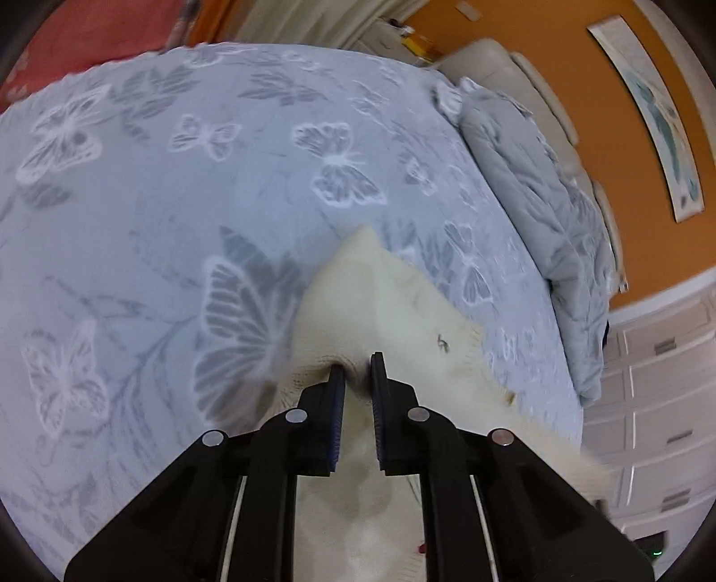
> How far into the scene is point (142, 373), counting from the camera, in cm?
Somewhere near 11.8 centimeters.
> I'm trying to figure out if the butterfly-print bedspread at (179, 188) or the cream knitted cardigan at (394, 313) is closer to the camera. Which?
The butterfly-print bedspread is nearer.
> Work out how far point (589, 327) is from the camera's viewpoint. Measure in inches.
39.7 inches.
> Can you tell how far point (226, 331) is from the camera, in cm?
Depth: 16.1 centimeters.
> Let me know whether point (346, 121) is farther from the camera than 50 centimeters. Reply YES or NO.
NO
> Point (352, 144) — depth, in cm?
Maybe 30.9 centimeters.
